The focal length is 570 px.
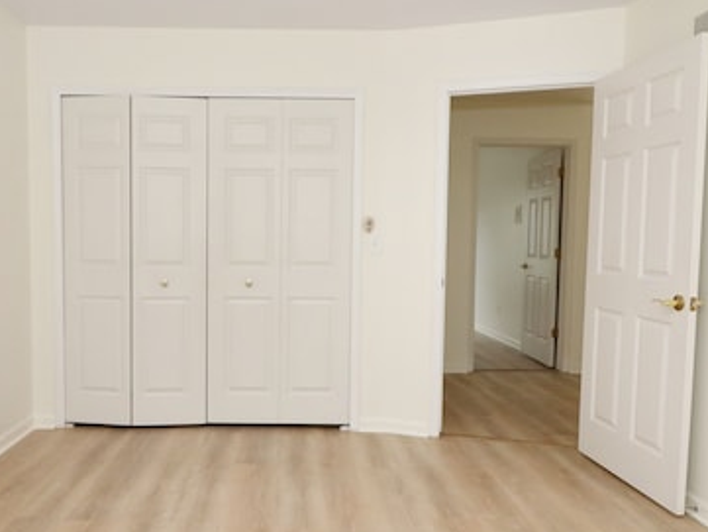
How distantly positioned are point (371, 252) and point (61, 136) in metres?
2.05

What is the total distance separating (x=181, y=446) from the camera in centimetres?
319

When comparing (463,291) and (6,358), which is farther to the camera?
(463,291)

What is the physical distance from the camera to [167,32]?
135 inches

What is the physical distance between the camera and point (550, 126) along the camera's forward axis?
5.55 metres

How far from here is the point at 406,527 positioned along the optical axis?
2408 mm

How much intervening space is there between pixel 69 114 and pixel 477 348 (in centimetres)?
508

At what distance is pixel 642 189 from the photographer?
9.47 ft

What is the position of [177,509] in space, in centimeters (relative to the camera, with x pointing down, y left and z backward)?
(108, 79, -242)

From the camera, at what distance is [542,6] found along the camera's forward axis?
3.29 meters

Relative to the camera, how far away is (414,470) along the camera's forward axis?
3035mm

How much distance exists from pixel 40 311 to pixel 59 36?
1.70 meters

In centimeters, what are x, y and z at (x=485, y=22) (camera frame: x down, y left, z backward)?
(-141, -74, -348)

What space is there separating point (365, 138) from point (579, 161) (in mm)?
2844

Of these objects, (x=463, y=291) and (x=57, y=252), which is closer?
(x=57, y=252)

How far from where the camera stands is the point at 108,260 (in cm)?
342

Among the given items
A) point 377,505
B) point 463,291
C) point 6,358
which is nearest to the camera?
point 377,505

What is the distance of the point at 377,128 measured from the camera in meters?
3.59

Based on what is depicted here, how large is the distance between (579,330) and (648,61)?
324 centimetres

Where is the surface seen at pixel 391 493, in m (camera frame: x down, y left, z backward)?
(1.09, -0.17, -2.73)

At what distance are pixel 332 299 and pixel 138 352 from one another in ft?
4.17

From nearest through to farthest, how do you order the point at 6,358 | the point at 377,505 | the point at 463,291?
1. the point at 377,505
2. the point at 6,358
3. the point at 463,291

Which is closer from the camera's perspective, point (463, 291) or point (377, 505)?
point (377, 505)
